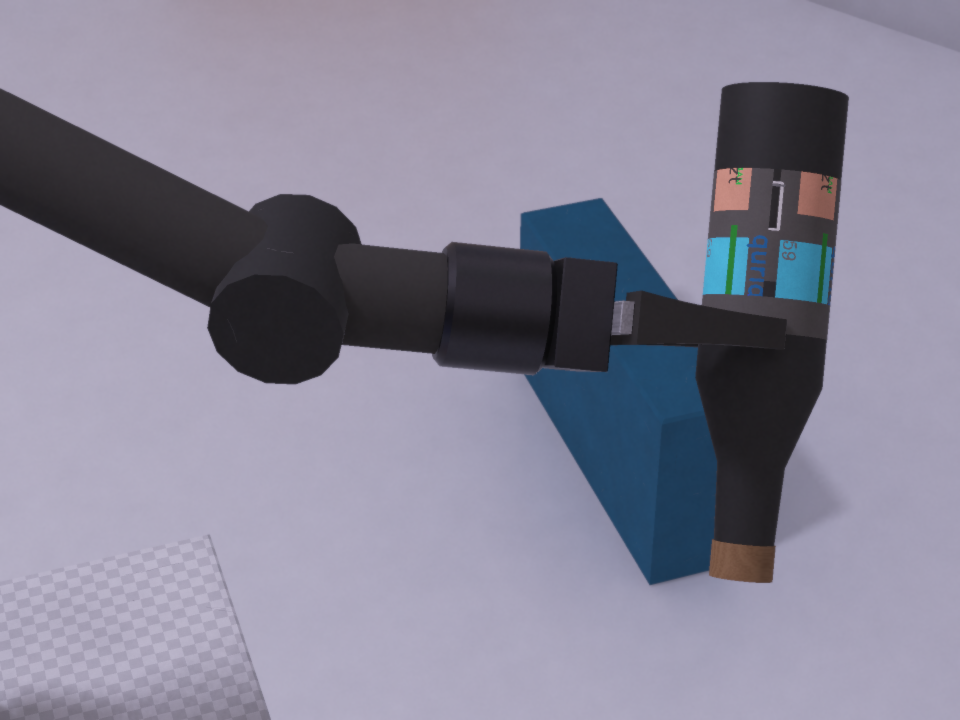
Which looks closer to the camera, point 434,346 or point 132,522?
point 434,346

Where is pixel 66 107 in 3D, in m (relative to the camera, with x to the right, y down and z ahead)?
(-0.719, -0.439, 3.148)

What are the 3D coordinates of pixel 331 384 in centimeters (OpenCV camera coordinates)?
(-20.7, 3.4, 252.4)

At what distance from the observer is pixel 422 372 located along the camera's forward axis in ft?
8.350

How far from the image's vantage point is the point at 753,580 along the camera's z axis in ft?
2.765

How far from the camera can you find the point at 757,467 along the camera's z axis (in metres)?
0.842

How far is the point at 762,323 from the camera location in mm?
813

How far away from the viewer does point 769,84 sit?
833 mm

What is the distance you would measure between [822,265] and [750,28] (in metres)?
2.630

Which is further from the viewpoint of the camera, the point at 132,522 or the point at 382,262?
the point at 132,522

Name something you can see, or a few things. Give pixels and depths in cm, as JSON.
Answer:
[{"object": "bottle", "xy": [767, 278], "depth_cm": 82.9}]

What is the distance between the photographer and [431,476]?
2368 mm

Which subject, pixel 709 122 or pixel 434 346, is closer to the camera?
pixel 434 346

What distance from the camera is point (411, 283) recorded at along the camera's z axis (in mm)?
811

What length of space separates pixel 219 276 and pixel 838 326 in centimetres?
193.8

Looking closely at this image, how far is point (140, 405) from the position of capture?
248.7cm

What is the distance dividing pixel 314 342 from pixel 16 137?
15.7cm

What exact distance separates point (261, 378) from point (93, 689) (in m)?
0.400
